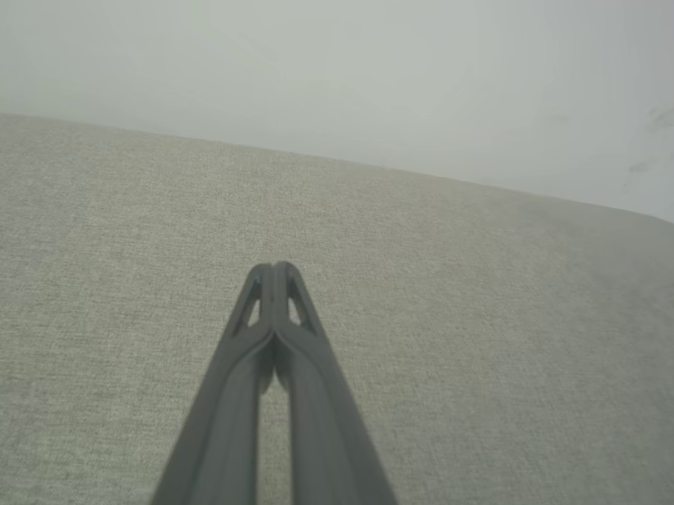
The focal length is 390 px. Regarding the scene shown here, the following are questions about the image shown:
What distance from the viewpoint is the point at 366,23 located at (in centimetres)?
52.9

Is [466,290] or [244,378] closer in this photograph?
[244,378]

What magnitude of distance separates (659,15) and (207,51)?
657 millimetres

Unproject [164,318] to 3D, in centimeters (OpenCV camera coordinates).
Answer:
(-9.5, 3.7, 20.7)

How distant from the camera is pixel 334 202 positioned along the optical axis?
1.187 ft

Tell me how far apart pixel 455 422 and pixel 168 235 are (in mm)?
212

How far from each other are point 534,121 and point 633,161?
0.769 ft

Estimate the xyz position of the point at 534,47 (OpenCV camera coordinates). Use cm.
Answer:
(28.5, -29.9, 59.3)

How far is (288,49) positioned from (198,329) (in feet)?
1.496

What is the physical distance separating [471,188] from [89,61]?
20.81 inches

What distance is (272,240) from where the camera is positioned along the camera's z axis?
288 mm

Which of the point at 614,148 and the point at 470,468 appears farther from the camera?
the point at 614,148

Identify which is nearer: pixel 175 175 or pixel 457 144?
pixel 175 175

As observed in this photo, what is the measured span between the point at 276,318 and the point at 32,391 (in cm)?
15.1

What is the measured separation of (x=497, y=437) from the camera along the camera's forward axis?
0.218 metres

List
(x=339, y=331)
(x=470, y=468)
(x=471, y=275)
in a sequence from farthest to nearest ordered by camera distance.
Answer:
(x=471, y=275)
(x=339, y=331)
(x=470, y=468)

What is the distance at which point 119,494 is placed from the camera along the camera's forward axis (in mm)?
144

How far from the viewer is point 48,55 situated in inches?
18.57

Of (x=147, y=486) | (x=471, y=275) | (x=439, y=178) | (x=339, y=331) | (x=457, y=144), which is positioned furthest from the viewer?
(x=457, y=144)

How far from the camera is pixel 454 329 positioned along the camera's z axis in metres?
0.267

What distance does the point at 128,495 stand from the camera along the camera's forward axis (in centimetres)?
14.4

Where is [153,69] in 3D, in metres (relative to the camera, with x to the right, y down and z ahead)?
(-0.255, -0.256, 0.508)

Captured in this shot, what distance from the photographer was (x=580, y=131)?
0.696 meters
